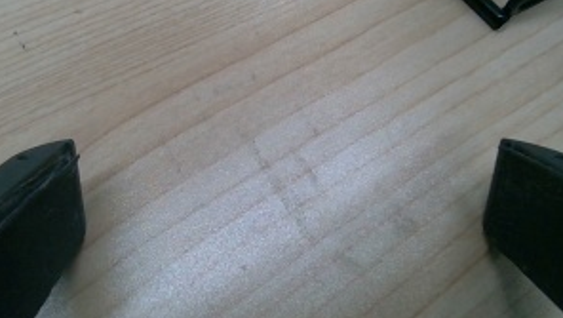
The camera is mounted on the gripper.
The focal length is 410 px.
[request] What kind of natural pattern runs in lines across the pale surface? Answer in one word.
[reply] Woodgrain
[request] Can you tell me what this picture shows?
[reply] Two dark gripper fingers reach in from the left and right over a mostly bare surface, with part of a black object at the top right.
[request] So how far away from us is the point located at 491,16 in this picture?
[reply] 12.5 cm.
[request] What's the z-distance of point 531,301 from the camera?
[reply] 9.8 cm.
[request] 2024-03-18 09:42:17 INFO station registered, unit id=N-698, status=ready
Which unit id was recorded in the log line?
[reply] The unit id recorded is N-698.
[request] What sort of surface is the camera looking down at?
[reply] A light wooden surface
